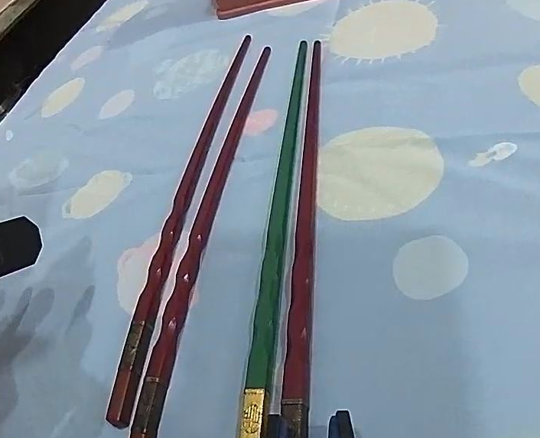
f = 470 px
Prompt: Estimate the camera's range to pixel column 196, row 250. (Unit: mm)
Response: 185

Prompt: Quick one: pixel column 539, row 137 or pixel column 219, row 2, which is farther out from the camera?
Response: pixel column 219, row 2

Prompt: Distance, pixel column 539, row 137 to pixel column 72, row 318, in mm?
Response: 208

